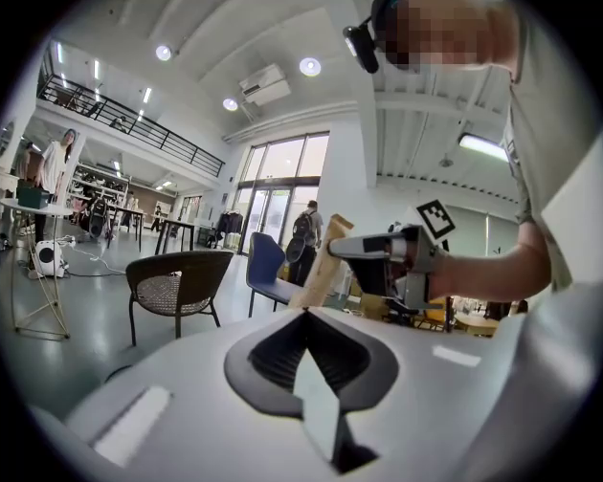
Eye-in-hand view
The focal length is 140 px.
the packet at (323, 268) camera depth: 20.7 centimeters
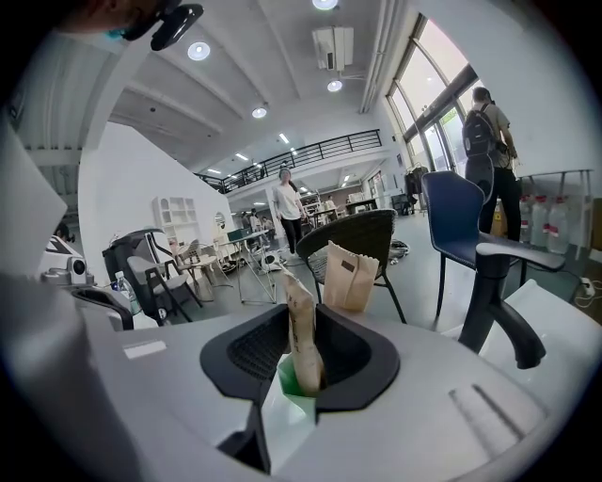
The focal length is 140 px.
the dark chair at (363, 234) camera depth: 51.8 centimeters
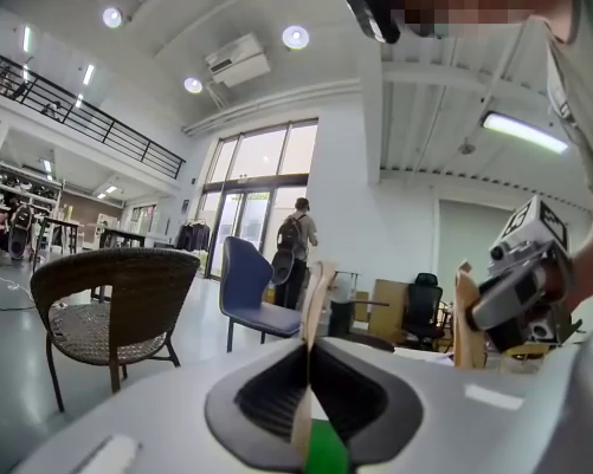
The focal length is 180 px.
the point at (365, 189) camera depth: 294.3 centimeters
